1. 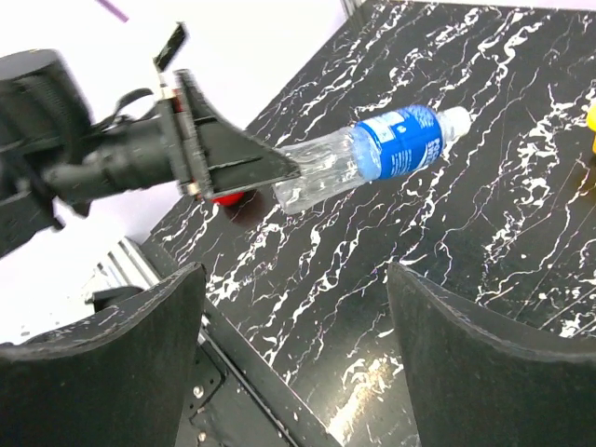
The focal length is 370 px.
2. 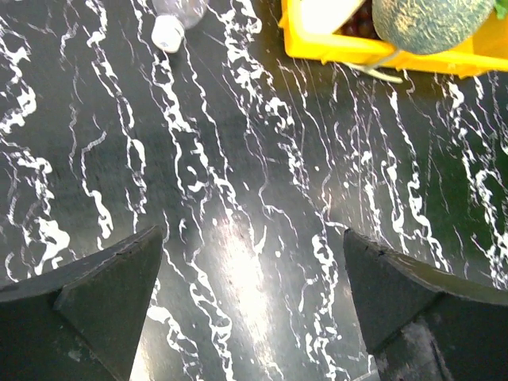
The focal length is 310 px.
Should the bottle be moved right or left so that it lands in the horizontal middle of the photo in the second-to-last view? Left
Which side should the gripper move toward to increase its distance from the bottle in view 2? Right
